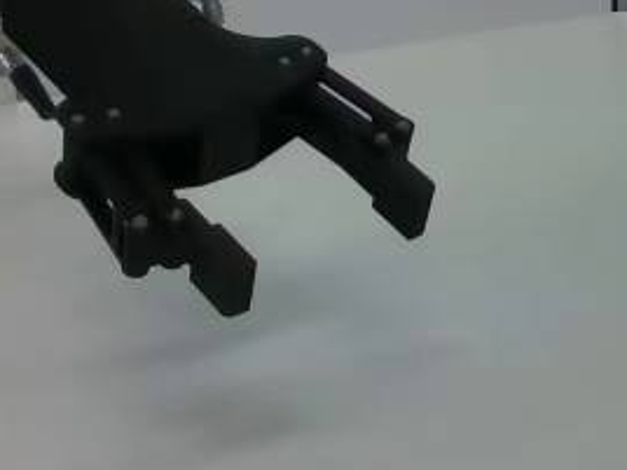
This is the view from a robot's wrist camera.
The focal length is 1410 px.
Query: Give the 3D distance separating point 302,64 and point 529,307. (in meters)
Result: around 0.143 meters
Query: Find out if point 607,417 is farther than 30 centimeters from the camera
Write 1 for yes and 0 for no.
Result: 1
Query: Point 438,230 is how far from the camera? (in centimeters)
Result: around 62.1 centimeters
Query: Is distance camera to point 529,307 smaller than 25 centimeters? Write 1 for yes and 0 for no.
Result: 0
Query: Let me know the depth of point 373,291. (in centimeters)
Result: around 56.6 centimeters
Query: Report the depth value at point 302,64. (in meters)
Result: around 0.462 meters
